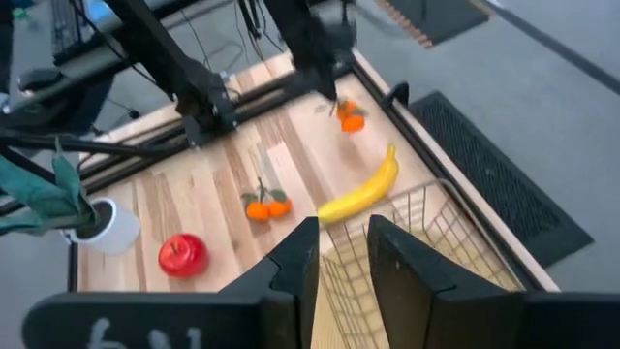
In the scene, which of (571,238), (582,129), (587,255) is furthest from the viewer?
(582,129)

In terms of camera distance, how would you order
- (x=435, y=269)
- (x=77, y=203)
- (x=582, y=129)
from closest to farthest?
(x=435, y=269)
(x=77, y=203)
(x=582, y=129)

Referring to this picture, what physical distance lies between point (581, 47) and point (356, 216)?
2.093m

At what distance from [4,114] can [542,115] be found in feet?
7.621

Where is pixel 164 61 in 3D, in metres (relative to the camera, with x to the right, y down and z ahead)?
(-0.282, -0.220, 0.596)

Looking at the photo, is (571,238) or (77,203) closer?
(77,203)

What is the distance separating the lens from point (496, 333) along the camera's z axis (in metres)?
0.042

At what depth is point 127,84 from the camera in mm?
2051

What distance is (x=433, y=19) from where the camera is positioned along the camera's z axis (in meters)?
2.149

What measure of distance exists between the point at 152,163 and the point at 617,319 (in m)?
0.830

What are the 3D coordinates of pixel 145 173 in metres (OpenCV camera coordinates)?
(-0.393, -0.008, 0.741)

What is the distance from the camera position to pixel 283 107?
2.495 ft

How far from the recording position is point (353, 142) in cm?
66.6

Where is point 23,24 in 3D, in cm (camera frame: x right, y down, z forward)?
(-99.6, -52.6, 107.3)

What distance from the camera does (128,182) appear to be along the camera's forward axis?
0.737 m

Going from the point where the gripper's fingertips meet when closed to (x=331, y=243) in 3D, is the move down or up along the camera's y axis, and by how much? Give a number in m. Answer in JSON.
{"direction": "down", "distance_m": 0.103}

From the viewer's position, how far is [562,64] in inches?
69.14

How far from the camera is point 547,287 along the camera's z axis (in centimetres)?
45.5

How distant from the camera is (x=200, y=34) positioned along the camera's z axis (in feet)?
7.472

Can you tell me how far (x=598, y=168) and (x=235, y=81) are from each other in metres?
1.634

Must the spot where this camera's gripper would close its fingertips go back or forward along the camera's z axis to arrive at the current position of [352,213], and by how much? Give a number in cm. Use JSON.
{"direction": "forward", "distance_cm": 45.4}

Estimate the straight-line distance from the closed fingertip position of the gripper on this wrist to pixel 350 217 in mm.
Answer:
481

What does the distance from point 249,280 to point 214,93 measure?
0.715 m

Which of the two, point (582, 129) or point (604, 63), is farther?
point (604, 63)

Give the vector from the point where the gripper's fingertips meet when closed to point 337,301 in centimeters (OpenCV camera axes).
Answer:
(3.4, 18.8, 40.2)

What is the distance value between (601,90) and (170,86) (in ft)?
6.806

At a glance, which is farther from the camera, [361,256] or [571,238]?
[571,238]
